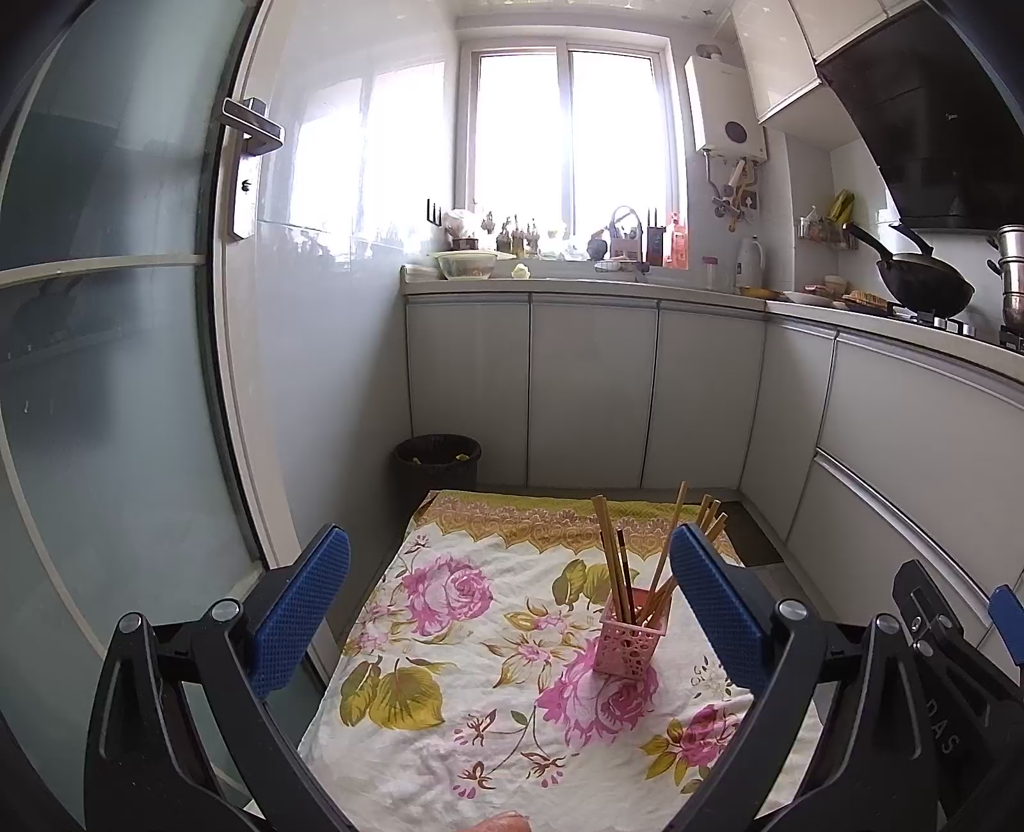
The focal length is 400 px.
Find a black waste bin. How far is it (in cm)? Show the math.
Position in the image: (424, 452)
Edges: (396, 479), (478, 463)
Size in pixels = sqrt((478 - 396)^2 + (479 - 463)^2) = 84 px
Physical size: about 24.1 cm
Distance from the camera = focal length * physical size / size in pixels = 400 * 24.1 / 84 = 114.8 cm
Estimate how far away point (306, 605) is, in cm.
8.3
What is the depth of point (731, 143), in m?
1.23
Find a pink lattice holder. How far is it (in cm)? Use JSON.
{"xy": [627, 645], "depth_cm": 39.2}
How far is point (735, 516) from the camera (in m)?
1.26
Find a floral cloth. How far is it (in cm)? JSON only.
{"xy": [467, 706], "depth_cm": 36.9}
